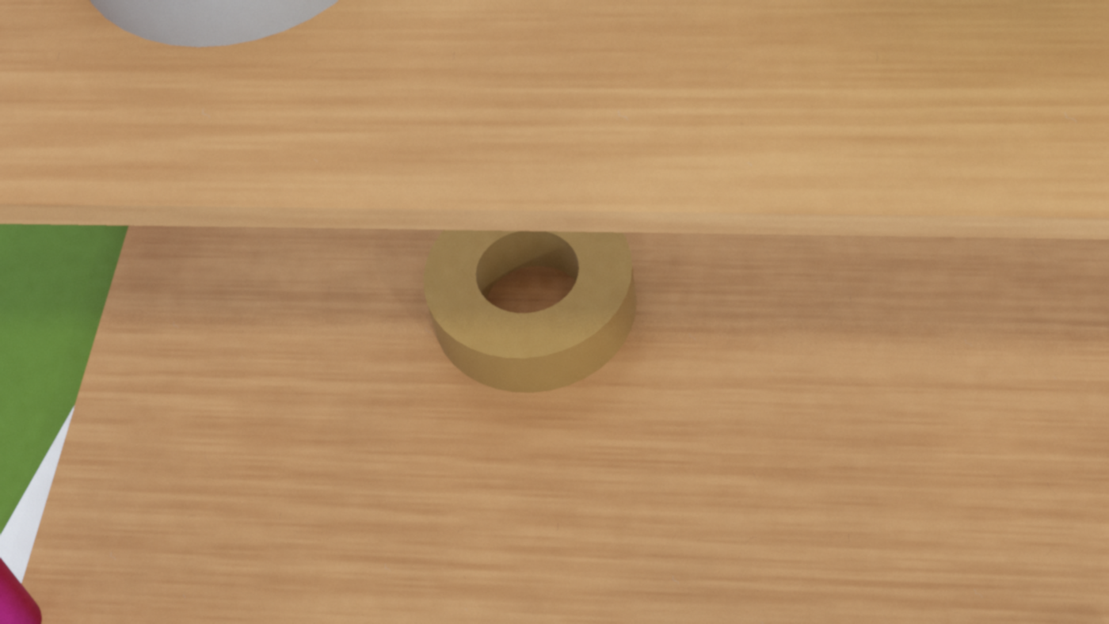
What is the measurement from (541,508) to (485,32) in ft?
0.647

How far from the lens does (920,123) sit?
0.331 m

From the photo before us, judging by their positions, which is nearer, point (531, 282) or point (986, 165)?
point (986, 165)

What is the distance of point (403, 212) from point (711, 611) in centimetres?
20.3

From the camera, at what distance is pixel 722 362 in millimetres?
540

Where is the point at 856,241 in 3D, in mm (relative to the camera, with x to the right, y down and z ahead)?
(96, -22, 561)

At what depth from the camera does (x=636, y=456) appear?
524 millimetres

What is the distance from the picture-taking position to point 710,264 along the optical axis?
1.844 ft

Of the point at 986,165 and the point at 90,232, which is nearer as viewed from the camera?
the point at 986,165

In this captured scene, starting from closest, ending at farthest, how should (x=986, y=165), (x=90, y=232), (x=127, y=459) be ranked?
(x=986, y=165)
(x=127, y=459)
(x=90, y=232)

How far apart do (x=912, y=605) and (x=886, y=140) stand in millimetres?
198

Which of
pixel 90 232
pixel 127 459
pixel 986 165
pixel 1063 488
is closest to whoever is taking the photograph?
pixel 986 165

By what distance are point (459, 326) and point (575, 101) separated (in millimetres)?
200

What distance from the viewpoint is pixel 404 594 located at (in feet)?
1.660

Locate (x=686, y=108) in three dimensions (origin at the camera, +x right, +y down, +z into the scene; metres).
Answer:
(0.025, -0.039, 0.339)

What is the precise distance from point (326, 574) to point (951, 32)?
257mm

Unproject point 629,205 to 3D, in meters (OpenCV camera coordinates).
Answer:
(0.014, -0.020, 0.327)

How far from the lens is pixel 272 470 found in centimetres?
53.5

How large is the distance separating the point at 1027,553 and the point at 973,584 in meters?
0.018

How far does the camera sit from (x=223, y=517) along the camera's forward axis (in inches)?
20.76

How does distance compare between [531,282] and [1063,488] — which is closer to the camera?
[1063,488]

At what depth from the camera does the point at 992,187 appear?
0.320 meters

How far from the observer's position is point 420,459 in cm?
53.2
